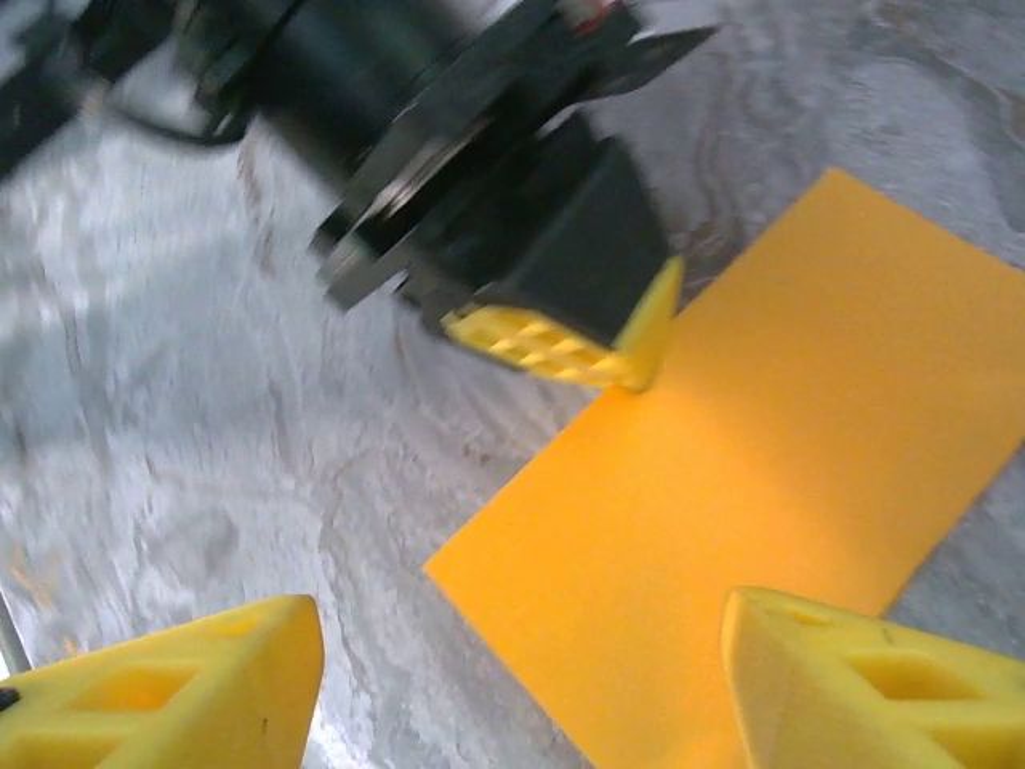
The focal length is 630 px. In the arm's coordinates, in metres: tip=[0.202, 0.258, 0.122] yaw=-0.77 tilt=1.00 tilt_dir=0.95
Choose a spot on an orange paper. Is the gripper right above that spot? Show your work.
Orange paper: pixel (835, 407)
Spot straight below the gripper: (604, 685)
Error right in the picture: about 0.081 m
Error up in the picture: about 0.076 m
Picture right, in the arm's axes = (cos(yaw), sin(yaw)) = (cos(-0.77), sin(-0.77)) = (0.718, -0.696)
Picture up, in the arm's axes = (-sin(yaw), cos(yaw)) = (0.696, 0.718)
Move = error right * picture right + error up * picture up = 0.081 * (0.718, -0.696) + 0.076 * (0.696, 0.718) = (0.111, -0.002) m
Target = tip + move = (0.202, 0.258) + (0.111, -0.002) = (0.313, 0.256) m
Distance to move = sqrt(0.111^2 + (-0.002)^2) = 0.111 m
Lined up (within 0.02 m)? 0.111 >= 0.02, so no
